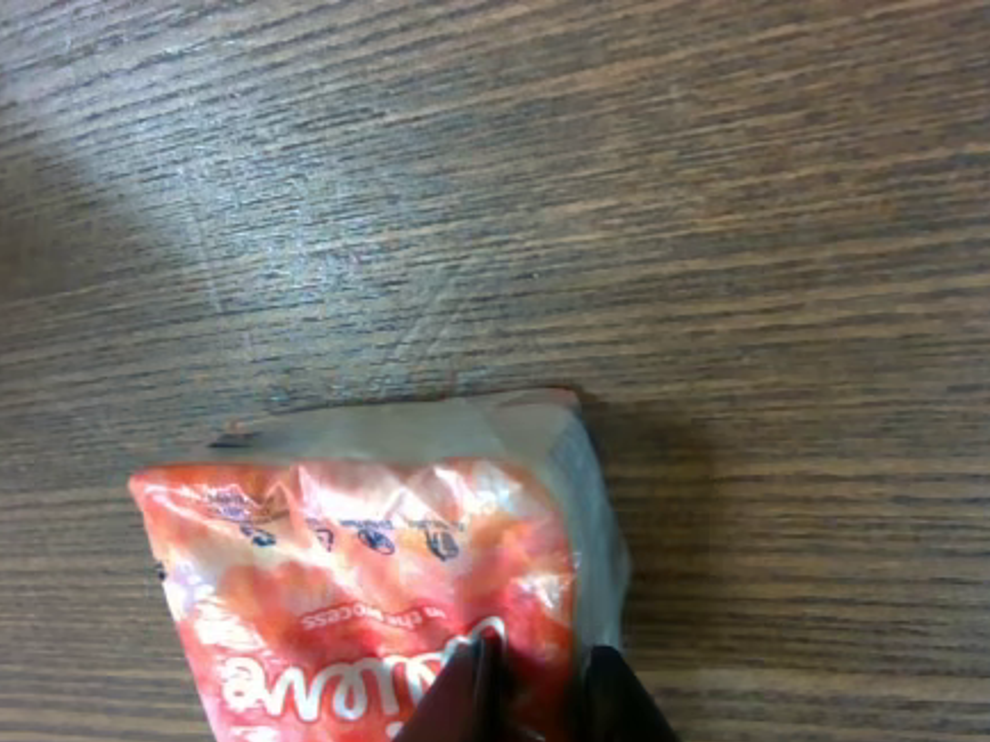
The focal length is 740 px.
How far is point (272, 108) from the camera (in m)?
0.10
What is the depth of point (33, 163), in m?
0.11
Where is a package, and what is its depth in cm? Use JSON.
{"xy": [375, 533], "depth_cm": 9.0}
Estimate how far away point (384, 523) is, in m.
0.09
